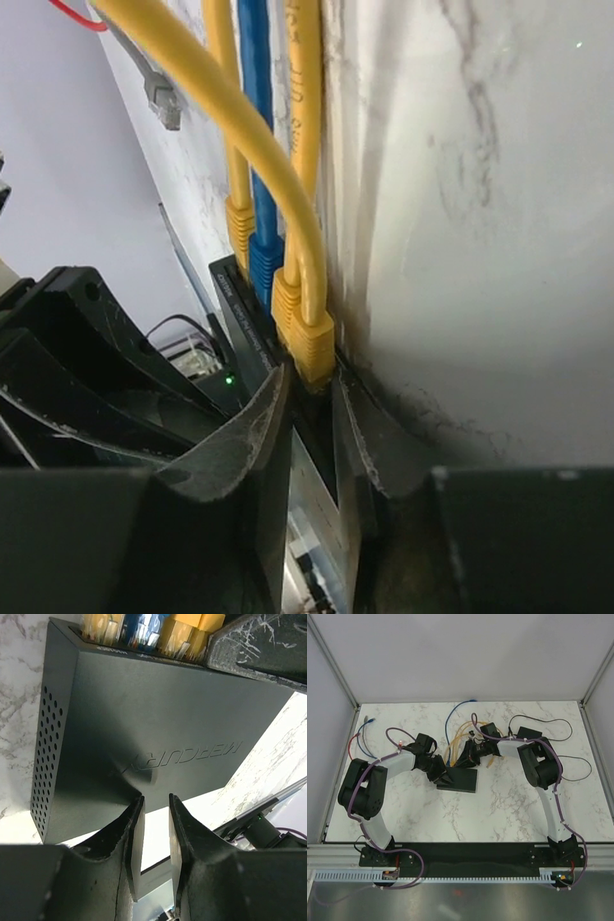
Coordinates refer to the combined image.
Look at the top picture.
Q: I want to know how far pixel column 4, row 83 is from the camera. I need it in cm. Digits only.
A: 53.6
Q: I want to know how far pixel column 275, row 399 is from the camera. I need it in cm. Digits only.
A: 11.7
Q: I want to know how far the yellow plug @ column 311, row 343 is from the camera. I need it in cm. Digits only.
A: 13.0
Q: I want to know how far pixel column 384, row 226 is from the camera. I need it in cm. Digits only.
A: 9.8
Q: I want to know how far pixel column 604, row 227 is from the camera. I need it in cm. Digits only.
A: 5.2
Q: I want to know how far pixel column 297, row 253 is from the camera. I need it in cm. Digits only.
A: 11.1
Q: Can you tell me which is farther away, pixel column 145, row 174 or pixel column 249, row 333?
A: pixel column 145, row 174
